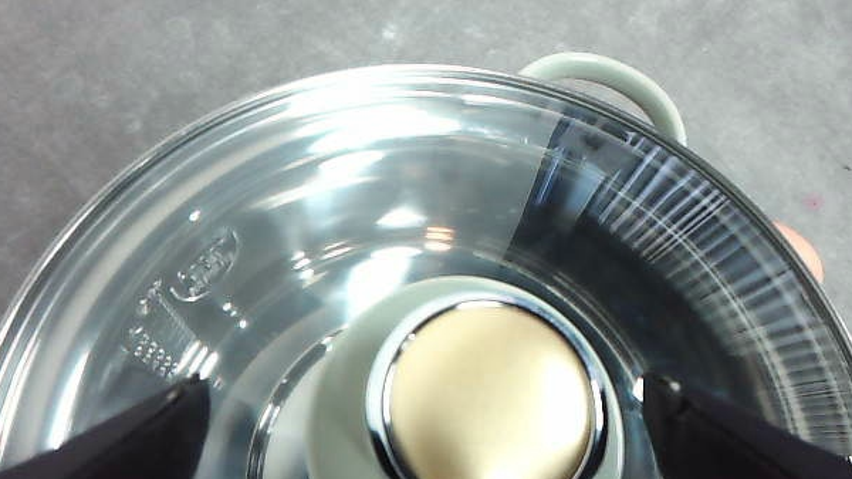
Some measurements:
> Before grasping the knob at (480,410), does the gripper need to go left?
No.
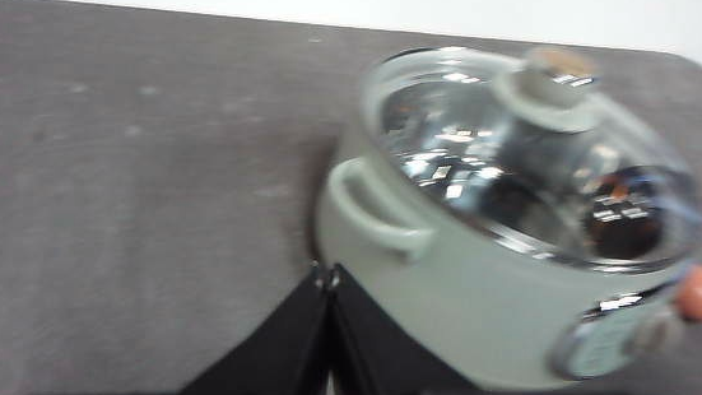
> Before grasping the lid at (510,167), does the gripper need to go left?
No.
